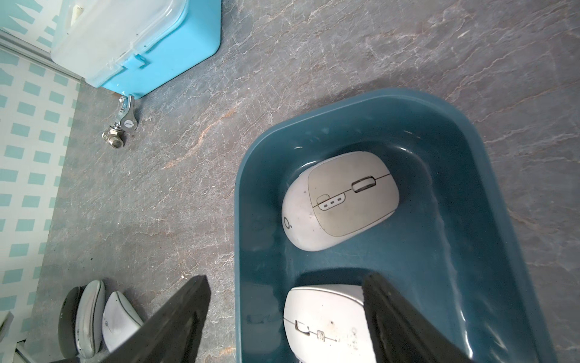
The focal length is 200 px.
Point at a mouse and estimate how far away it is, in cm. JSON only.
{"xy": [341, 197], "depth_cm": 15.7}
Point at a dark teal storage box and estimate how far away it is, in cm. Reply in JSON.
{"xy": [444, 250], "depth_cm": 14.9}
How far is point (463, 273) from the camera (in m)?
0.138
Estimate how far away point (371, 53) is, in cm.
20.9
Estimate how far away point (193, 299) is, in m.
0.078
